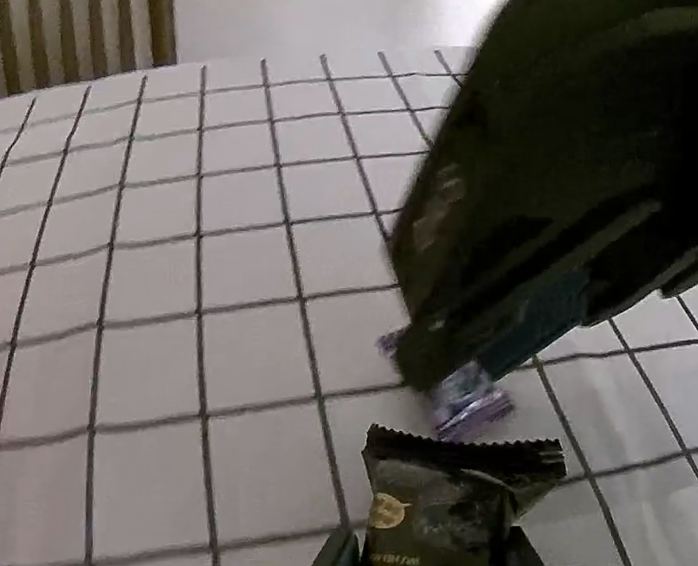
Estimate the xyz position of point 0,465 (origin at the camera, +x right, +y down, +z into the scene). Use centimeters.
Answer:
(-11.5, 5.4, 18.4)

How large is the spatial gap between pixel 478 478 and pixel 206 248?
0.169m

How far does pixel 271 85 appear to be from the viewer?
0.372 meters

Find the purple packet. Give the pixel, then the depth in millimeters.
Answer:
(473, 409), 190 millimeters

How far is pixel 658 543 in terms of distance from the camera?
6.37 inches

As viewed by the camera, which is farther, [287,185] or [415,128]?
[415,128]

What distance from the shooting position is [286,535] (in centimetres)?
16.8

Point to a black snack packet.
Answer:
(437, 540)

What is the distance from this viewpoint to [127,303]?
0.237 m

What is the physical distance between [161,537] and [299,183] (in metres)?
0.173

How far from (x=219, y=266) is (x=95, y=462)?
9.4 cm

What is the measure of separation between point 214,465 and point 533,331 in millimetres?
102

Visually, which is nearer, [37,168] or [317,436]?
[317,436]

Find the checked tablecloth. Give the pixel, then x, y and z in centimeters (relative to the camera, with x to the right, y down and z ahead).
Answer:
(226,264), at (-4.8, -0.8, 25.2)

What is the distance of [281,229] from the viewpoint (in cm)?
26.8

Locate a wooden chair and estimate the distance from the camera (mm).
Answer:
(43, 16), 853 mm

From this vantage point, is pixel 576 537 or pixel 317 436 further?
pixel 317 436

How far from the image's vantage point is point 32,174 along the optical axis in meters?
0.310

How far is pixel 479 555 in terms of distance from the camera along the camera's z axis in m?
0.115

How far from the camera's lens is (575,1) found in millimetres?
78

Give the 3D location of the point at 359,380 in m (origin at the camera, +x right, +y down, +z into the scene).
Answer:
(0.003, 0.032, 0.209)
